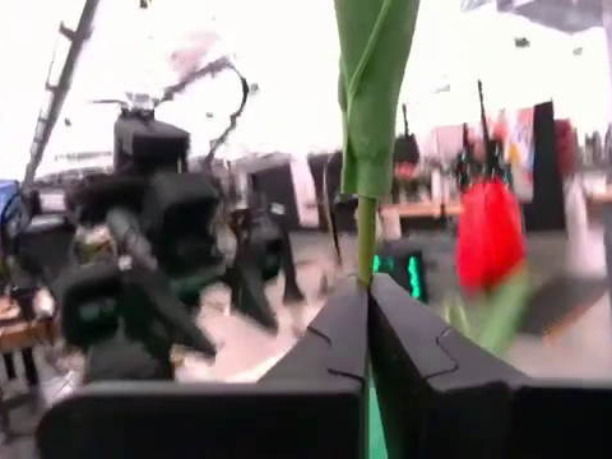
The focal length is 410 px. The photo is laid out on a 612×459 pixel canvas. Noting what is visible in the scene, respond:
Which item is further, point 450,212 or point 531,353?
point 450,212

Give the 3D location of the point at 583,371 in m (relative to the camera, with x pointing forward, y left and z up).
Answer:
(2.002, -1.366, -0.701)

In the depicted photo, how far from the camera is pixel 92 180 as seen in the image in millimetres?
391

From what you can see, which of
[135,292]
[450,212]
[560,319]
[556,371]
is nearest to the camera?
[135,292]

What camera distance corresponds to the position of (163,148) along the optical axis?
355 mm

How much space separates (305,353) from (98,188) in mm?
374

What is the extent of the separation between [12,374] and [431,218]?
3.245 metres

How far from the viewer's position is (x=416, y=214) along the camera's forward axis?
330.5 cm

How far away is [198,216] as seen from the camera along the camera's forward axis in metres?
0.335

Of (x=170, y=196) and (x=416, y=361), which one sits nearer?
(x=416, y=361)

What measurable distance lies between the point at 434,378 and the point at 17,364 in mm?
3468

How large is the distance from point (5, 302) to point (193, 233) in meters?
1.991

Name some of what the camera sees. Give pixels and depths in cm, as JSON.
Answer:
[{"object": "long leaf", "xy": [371, 89], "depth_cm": 9.1}]

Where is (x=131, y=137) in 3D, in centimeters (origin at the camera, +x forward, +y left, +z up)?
(34.6, 14.4, 7.7)

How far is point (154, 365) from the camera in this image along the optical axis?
510 millimetres

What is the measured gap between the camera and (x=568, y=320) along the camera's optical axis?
2573 millimetres

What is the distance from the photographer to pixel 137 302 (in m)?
0.300

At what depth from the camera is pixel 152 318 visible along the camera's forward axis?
301mm
